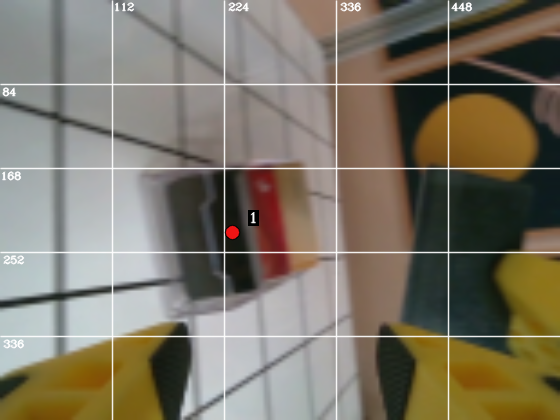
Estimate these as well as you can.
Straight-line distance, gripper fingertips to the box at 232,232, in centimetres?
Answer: 15.7
